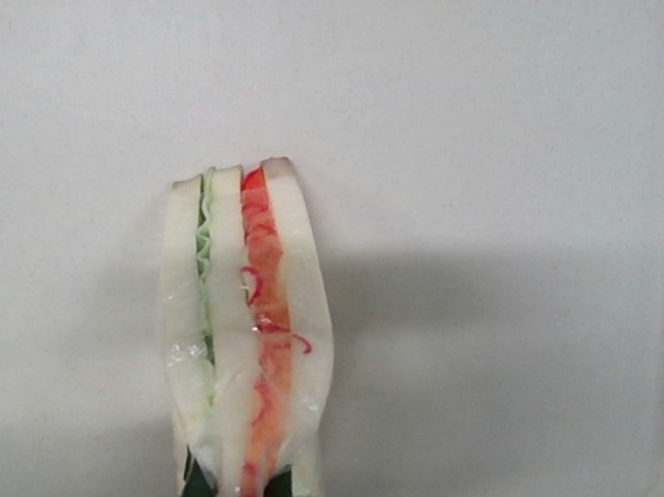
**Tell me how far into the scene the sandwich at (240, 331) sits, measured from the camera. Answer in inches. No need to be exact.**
The sandwich at (240, 331) sits about 6in away.

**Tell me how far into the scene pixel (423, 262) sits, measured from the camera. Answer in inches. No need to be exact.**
Pixel (423, 262) sits about 9in away.

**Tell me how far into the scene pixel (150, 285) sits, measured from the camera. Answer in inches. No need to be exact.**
Pixel (150, 285) sits about 9in away.

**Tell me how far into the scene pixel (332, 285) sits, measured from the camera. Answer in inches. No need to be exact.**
Pixel (332, 285) sits about 9in away.

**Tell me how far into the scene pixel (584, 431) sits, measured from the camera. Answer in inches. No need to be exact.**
Pixel (584, 431) sits about 10in away.

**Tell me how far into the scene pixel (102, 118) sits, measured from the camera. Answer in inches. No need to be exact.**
Pixel (102, 118) sits about 8in away.

